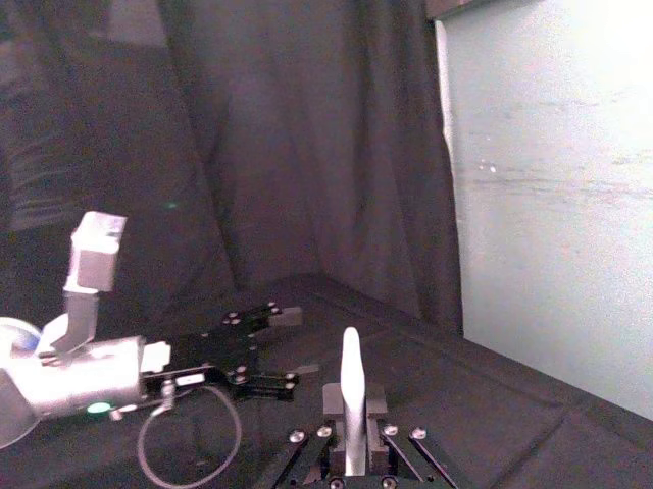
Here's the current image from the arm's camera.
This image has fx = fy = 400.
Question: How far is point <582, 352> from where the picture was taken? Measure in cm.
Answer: 72.9

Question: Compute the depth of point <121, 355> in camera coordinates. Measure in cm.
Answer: 33.4

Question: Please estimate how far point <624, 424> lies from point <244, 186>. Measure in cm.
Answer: 65.1

